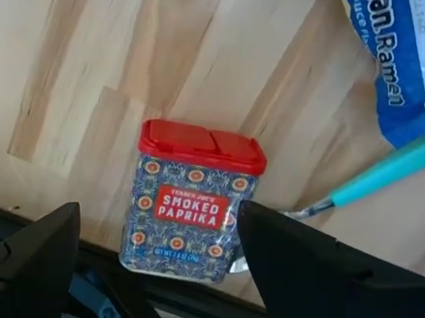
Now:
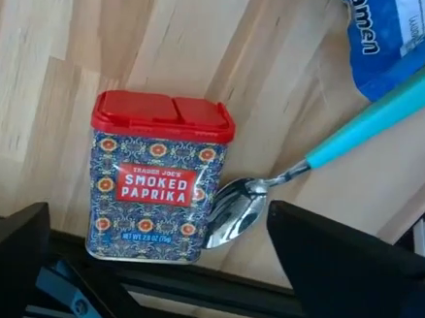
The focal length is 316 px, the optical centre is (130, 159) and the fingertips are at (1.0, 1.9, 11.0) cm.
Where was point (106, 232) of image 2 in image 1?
[140, 246]
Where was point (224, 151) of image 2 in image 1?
[255, 182]
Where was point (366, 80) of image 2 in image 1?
[391, 128]
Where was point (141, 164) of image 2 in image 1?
[179, 187]
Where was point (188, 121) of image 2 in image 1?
[225, 152]
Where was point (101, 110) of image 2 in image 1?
[148, 135]
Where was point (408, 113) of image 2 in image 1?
out of view
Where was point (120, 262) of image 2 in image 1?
[150, 276]
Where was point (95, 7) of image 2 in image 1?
[149, 48]
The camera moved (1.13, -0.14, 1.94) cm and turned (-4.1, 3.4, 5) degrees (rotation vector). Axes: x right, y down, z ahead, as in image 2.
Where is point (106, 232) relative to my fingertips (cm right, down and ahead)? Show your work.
Match in image 1: (140, 246)
Lens distortion: small
With the camera's turn undone = (140, 246) rotated by (4.1, -3.4, -5) degrees = (128, 222)
Parallax in x = 128 - 106 = 22 px
Pixels from centre = 128 - 130 = -2 px
Depth = (focal length * move right - pixels from centre * move ahead) / parallax = (316 * 1.13 - (-2) * 1.94) / 22 = (357.08 - (-3.88)) / 22 = 360.96 / 22 = 16.4 cm
Right of the camera = (x - centre x) * depth / focal length = (106 - 130) * 16.4 / 316 = -1.2 cm
Down from the camera = (y - centre y) * depth / focal length = (232 - 159) * 16.4 / 316 = 3.8 cm
From the fingertips = (right, down, depth) - fingertips = (-1.2, 3.8, 16.4) - (1.0, 1.9, 11.0) = (-2.2, 1.9, 5.4) cm
Between the fingers? no
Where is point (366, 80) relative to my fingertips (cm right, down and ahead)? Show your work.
Match in image 1: (391, 128)
Lens distortion: small
With the camera's turn undone = (391, 128) rotated by (4.1, -3.4, -5) degrees = (359, 86)
Parallax in x = 359 - 366 = -7 px, too small to triangulate
Estimated depth ~ 15.5 cm
Right of the camera = (x - centre x) * depth / focal length = (366 - 130) * 15.5 / 316 = 11.6 cm
Down from the camera = (y - centre y) * depth / focal length = (80 - 159) * 15.5 / 316 = -3.9 cm
From the fingertips = (right, down, depth) - fingertips = (11.6, -3.9, 15.5) - (1.0, 1.9, 11.0) = (10.6, -5.8, 4.5) cm
Between the fingers? no
